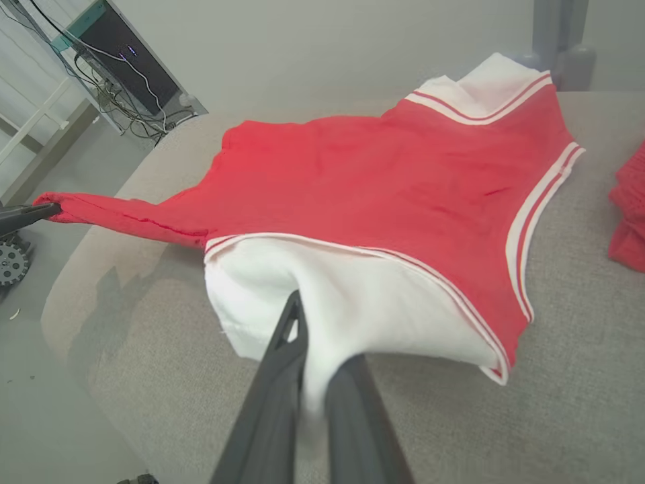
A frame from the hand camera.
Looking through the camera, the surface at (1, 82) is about 65.0 in away.
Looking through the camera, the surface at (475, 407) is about 8.0 in away.
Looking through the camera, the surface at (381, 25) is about 23.6 in away.
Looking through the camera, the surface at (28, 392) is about 38.6 in away.
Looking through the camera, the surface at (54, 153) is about 71.4 in away.
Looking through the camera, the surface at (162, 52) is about 36.3 in away.
